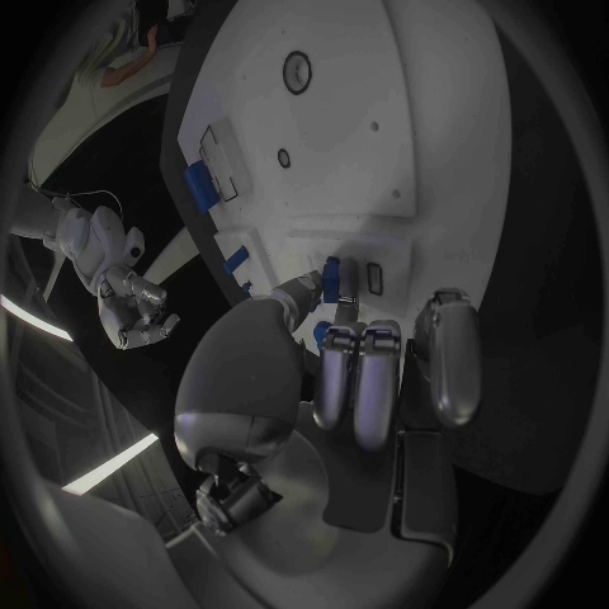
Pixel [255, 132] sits 116 mm from the camera.
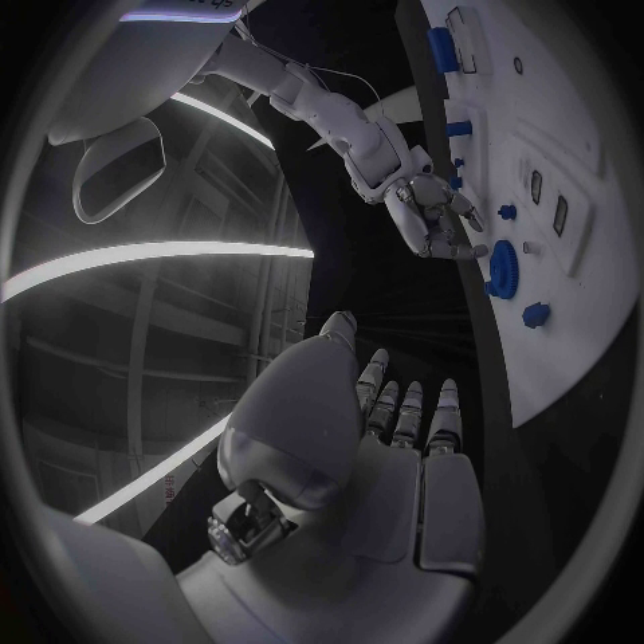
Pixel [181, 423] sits 1881 mm from the camera.
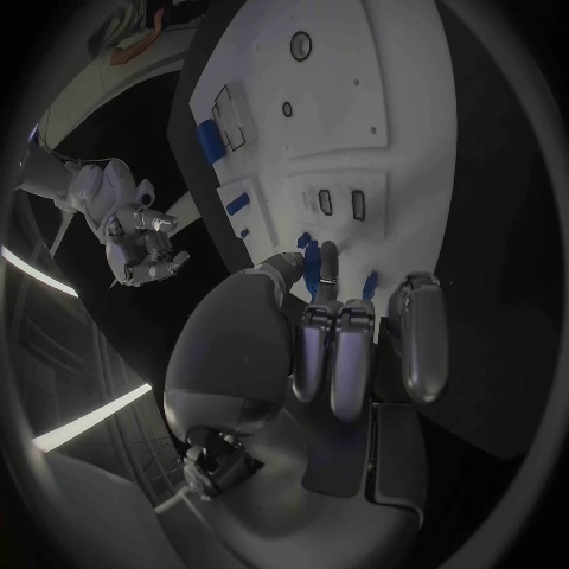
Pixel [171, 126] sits 345 mm from the camera.
